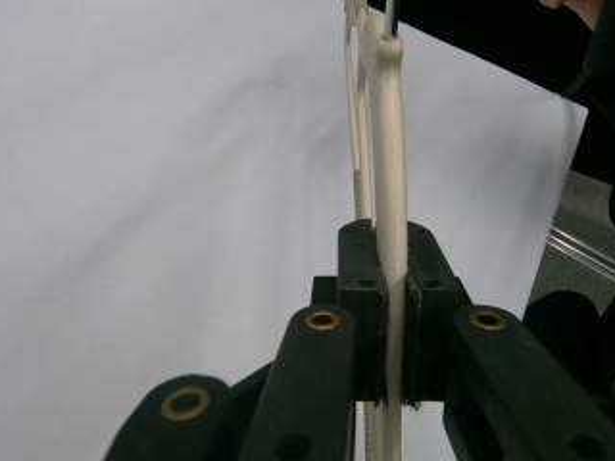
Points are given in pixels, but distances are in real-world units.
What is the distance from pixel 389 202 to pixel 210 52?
33.9 cm

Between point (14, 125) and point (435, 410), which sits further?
point (14, 125)

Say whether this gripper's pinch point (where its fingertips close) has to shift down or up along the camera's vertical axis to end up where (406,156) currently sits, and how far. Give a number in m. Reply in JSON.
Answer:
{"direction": "up", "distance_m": 0.066}

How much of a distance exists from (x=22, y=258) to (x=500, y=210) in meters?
0.306

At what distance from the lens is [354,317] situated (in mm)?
74

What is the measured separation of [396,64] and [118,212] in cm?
21.6

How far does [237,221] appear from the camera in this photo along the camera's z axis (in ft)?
0.860

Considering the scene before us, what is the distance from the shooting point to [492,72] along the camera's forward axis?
1.443ft

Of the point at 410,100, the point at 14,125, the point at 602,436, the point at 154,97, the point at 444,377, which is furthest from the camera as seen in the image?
the point at 410,100

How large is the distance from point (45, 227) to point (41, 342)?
6.9cm

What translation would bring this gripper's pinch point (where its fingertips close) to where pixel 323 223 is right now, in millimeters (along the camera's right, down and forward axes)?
(-7, -12, 159)

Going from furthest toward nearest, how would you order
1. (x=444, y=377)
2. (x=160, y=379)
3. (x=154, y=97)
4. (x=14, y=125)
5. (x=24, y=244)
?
(x=154, y=97), (x=14, y=125), (x=24, y=244), (x=160, y=379), (x=444, y=377)

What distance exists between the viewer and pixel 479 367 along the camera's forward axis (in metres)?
0.061

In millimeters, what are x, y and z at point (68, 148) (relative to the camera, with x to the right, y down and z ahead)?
(-152, -52, 277)

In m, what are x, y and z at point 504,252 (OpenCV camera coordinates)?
(0.137, 0.015, 0.280)

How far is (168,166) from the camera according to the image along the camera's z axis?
28.2 cm

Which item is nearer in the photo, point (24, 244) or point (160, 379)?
point (160, 379)

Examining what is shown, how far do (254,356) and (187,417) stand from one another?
16.0 cm

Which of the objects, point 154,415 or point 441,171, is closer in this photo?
point 154,415

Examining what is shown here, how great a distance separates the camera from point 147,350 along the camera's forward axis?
0.206 m

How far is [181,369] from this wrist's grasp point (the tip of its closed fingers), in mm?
133

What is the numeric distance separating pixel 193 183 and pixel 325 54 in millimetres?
209

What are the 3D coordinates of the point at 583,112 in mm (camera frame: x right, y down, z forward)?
(294, -126, 421)

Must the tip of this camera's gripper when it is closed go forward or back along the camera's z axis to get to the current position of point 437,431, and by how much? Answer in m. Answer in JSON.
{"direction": "forward", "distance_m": 0.086}

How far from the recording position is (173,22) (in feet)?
1.281

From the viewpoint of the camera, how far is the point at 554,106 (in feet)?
1.371

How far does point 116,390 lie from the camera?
19.3 cm
